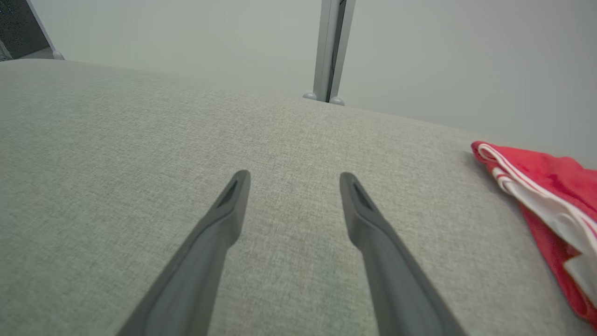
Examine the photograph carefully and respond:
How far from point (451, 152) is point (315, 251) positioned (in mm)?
179

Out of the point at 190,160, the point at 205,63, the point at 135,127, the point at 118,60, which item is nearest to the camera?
the point at 190,160

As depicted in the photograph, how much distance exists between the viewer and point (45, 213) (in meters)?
0.135

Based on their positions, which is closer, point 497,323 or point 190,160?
point 497,323

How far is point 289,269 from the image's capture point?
0.121 m

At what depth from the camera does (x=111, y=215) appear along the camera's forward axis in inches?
5.40

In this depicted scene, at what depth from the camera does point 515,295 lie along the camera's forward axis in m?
0.118

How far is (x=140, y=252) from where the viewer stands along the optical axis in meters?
0.121

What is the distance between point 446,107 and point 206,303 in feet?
1.941

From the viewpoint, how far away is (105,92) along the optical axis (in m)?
0.271

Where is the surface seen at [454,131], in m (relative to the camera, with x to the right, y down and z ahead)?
(0.191, -0.041, 0.272)

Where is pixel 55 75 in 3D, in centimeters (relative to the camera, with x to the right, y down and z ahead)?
(-35.3, -13.0, 31.3)

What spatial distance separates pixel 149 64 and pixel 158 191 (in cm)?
72.6

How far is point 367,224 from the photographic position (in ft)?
0.257

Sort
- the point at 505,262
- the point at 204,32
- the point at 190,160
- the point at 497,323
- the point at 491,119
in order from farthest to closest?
the point at 204,32 → the point at 491,119 → the point at 190,160 → the point at 505,262 → the point at 497,323

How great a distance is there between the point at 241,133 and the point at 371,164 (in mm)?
120

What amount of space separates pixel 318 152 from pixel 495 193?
14.6 cm

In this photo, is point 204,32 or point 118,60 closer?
point 204,32

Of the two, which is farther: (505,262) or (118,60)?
(118,60)

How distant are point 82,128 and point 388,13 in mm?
510

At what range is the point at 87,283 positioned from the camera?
10.8 centimetres

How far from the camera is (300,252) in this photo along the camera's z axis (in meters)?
0.128

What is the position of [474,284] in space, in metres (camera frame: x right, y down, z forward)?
(0.098, 0.066, 0.121)
